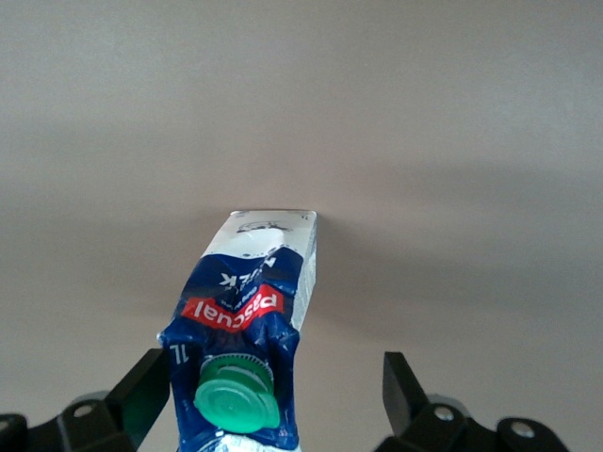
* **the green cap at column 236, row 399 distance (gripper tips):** 0.030 m
